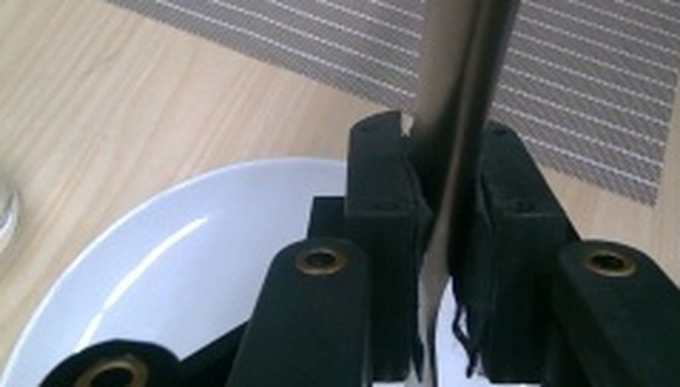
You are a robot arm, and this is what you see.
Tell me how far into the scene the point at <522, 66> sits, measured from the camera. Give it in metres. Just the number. 0.321
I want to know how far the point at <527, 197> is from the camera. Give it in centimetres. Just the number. 8.3
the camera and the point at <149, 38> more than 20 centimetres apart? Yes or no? yes
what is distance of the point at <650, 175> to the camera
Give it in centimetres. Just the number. 29.4
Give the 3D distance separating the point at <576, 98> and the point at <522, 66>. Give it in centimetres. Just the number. 3.3
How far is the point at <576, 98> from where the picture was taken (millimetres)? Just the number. 312
